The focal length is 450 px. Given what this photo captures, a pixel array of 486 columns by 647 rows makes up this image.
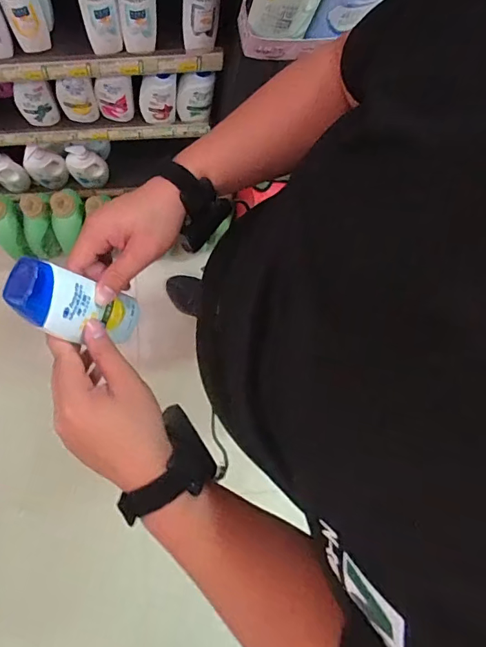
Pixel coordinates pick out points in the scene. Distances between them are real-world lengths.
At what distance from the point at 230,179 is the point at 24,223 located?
0.973 meters

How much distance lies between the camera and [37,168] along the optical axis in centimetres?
112.2

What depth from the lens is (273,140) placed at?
418 millimetres

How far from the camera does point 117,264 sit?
0.420m

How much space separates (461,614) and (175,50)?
83.3 centimetres

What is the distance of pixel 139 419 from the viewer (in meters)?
0.419

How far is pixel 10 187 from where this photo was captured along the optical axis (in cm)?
120.3

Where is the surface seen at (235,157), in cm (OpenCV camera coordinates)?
(-0.7, -17.0, 42.7)

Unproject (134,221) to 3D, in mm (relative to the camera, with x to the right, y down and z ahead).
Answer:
(-104, -101, 410)

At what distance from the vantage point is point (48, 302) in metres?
0.376

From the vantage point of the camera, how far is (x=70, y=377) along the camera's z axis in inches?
15.83

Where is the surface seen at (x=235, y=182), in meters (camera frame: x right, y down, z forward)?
(-0.008, -0.149, 0.442)

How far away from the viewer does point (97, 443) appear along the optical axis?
40.3 centimetres

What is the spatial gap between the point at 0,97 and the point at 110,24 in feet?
1.474

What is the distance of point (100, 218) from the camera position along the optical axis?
40.3cm
